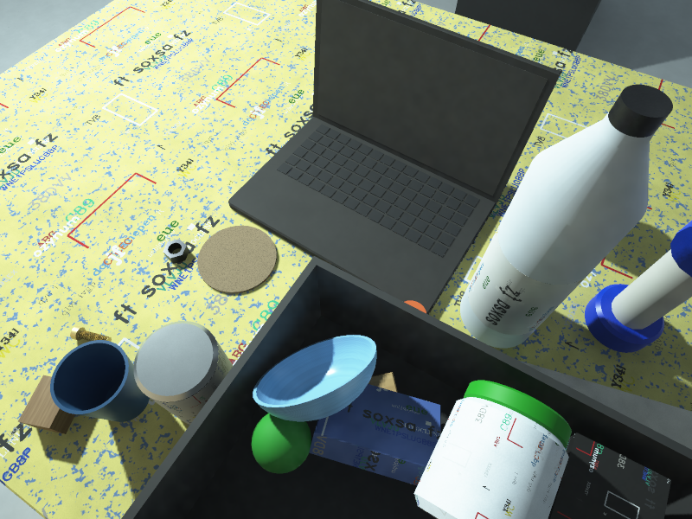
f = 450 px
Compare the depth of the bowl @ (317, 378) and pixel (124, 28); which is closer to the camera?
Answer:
The bowl @ (317, 378)
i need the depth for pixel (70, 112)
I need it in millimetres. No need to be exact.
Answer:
716 mm
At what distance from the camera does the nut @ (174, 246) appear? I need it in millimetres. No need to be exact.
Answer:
579 mm
